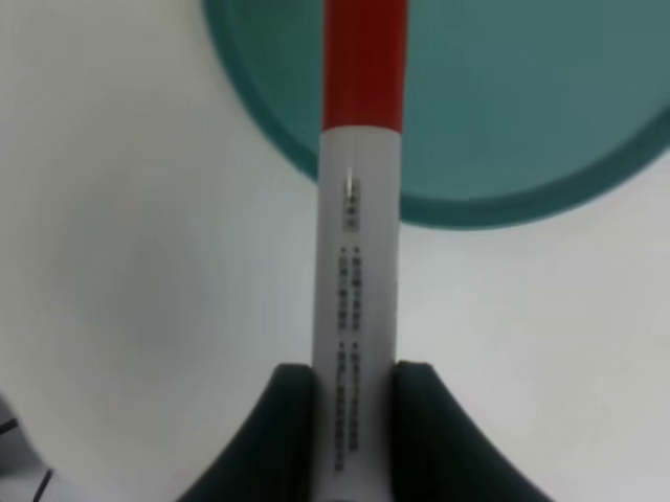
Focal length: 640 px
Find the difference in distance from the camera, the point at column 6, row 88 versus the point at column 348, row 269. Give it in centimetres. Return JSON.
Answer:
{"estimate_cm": 17}
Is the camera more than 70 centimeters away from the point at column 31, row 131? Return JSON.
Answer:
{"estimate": false}
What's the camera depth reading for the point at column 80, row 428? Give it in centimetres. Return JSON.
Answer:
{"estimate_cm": 33}
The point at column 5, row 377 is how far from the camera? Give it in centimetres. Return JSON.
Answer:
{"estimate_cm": 33}
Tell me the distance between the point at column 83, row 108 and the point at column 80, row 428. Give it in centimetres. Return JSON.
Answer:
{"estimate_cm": 16}
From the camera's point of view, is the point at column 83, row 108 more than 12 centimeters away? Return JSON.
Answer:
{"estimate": true}
